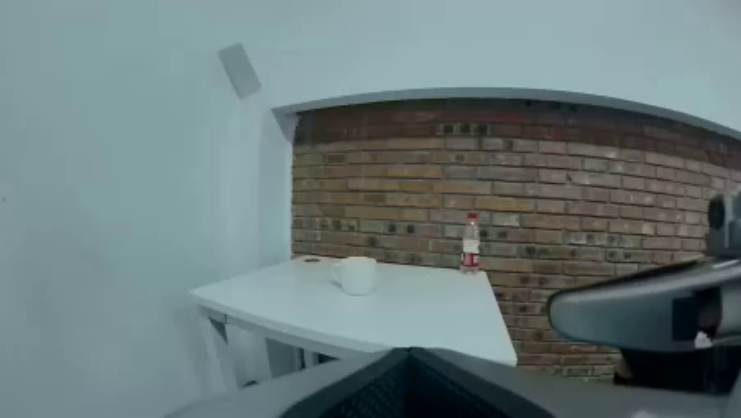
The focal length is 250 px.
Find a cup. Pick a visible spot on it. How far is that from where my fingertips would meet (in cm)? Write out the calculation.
Where the fingertips would meet: at (415, 346), depth: about 11.0 cm
Cup: at (354, 275), depth: about 63.5 cm
Forward = object depth - fingertip depth = 63.5 - 11.0 = 52.5 cm
Right of the fingertips: about -12.4 cm
Down from the fingertips: about 6.0 cm
Total distance = sqrt(forward^2 + right^2 + down^2) = sqrt(52.5^2 + (-12.4)^2 + 6.0^2) = 54.3 cm
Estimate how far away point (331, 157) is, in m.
1.060
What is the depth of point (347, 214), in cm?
105.8
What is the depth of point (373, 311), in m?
0.550
